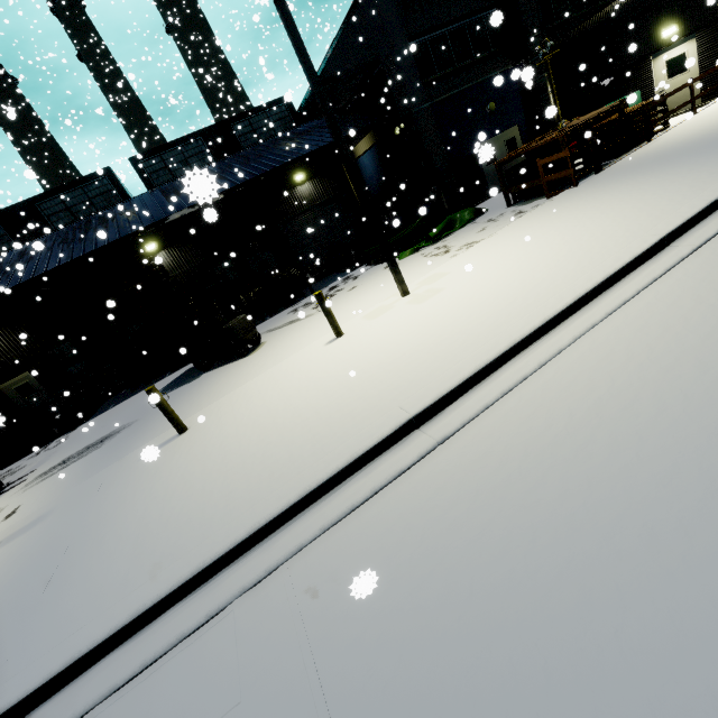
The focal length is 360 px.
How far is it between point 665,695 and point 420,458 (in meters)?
2.45

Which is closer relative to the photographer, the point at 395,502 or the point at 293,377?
the point at 395,502

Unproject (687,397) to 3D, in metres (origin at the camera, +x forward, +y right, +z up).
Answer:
(3.17, 2.90, -0.34)

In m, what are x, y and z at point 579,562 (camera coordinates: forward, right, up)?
(2.43, 1.49, -1.38)

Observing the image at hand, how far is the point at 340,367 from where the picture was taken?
685 cm

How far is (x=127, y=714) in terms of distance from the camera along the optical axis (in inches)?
116

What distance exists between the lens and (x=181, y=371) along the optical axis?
15.2 metres

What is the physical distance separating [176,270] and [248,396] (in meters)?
16.1

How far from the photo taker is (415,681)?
2.26 meters

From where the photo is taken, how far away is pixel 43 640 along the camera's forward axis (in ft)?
12.5

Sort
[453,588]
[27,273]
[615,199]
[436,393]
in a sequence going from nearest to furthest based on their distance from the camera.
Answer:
[453,588], [436,393], [615,199], [27,273]

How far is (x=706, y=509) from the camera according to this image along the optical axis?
7.75ft

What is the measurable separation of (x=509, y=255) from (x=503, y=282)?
172 centimetres

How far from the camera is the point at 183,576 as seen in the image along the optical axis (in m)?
3.65

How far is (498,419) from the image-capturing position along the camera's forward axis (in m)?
4.02

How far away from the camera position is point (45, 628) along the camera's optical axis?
13.0ft

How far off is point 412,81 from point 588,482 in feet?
61.7

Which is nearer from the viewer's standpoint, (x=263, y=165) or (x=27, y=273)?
(x=27, y=273)

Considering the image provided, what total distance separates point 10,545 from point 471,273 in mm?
10587

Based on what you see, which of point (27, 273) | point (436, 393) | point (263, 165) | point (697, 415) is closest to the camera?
point (697, 415)

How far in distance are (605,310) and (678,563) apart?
11.6 feet

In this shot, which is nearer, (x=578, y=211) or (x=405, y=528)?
(x=405, y=528)

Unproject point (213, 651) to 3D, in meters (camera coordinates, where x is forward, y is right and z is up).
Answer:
(3.10, -1.25, -2.52)
